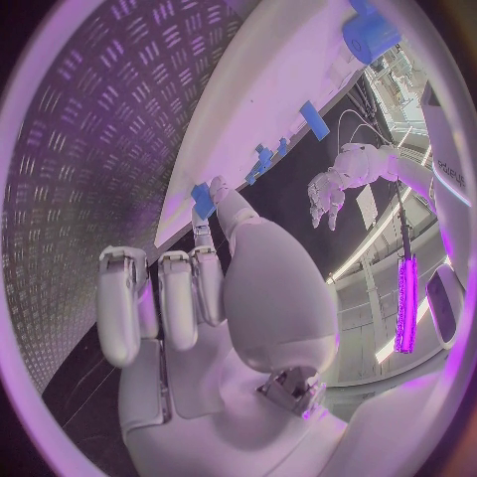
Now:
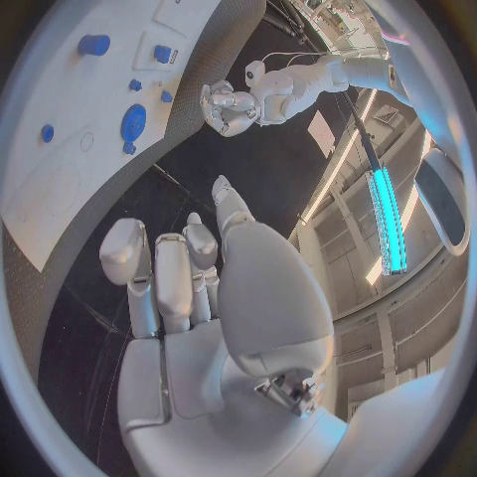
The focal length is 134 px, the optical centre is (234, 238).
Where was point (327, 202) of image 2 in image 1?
[355, 268]
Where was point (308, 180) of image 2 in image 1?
[346, 245]
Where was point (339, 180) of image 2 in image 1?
[371, 251]
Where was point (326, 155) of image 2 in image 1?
[367, 227]
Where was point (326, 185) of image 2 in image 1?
[359, 252]
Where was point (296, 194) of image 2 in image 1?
[333, 255]
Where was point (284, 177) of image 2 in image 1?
[326, 236]
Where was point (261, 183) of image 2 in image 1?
[306, 234]
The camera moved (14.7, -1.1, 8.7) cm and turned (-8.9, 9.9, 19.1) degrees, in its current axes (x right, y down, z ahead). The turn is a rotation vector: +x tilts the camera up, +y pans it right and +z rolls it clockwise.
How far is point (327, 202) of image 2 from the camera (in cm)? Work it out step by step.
Same point in image 1: (355, 268)
Lens distortion: too large to triangulate
Depth by eye ≈ 275.2 cm
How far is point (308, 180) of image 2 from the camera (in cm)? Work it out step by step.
Same point in image 1: (346, 245)
Lens distortion: too large to triangulate
Depth by eye ≈ 108.0 cm
